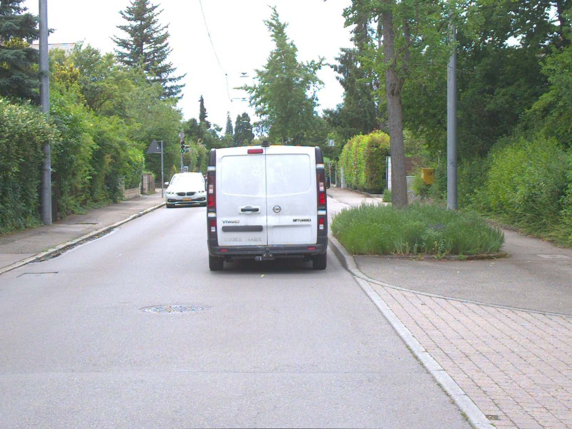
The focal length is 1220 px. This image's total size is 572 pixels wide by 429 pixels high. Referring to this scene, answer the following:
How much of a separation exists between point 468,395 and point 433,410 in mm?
556

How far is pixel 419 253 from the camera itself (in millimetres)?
19807

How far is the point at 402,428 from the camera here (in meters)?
7.71

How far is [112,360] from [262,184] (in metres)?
7.91

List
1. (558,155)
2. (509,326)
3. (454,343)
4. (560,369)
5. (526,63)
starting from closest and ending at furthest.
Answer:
(560,369), (454,343), (509,326), (558,155), (526,63)

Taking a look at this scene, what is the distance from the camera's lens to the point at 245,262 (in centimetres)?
1788

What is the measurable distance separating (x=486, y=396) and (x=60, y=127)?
83.2ft

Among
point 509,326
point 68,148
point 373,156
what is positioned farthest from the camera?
point 373,156

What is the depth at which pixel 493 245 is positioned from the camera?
20093mm

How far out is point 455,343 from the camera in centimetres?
1149

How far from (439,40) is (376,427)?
16591 mm

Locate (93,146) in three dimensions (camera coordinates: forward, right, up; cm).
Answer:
(4101, -644, 226)

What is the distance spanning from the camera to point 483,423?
25.8ft

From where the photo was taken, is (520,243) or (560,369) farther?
(520,243)

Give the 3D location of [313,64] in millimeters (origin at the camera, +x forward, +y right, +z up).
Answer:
(77460, 1726, 9435)

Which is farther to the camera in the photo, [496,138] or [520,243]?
[496,138]

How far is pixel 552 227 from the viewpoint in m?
26.1

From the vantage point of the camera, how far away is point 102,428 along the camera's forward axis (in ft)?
24.9

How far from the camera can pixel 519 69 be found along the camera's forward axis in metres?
37.6

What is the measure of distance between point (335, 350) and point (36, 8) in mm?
26369

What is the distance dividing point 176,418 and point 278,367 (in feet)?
7.38

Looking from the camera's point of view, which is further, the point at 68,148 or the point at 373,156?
the point at 373,156

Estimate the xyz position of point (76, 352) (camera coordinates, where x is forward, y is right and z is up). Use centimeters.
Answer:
(1080, -185, -121)
